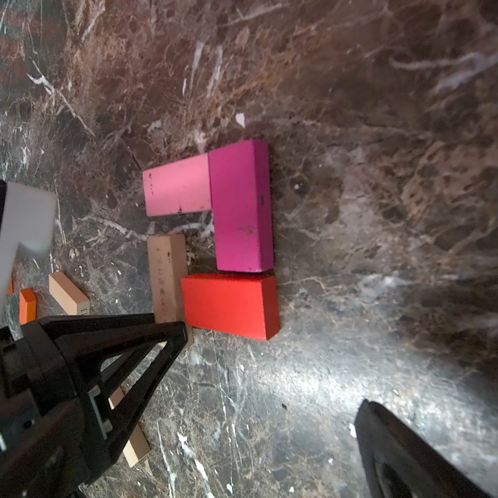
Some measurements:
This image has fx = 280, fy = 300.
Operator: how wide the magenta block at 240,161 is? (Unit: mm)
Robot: Probably around 31 mm.
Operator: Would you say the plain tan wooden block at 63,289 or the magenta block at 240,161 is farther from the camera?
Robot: The plain tan wooden block lies farther out.
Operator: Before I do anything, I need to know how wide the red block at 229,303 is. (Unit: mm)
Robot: roughly 31 mm
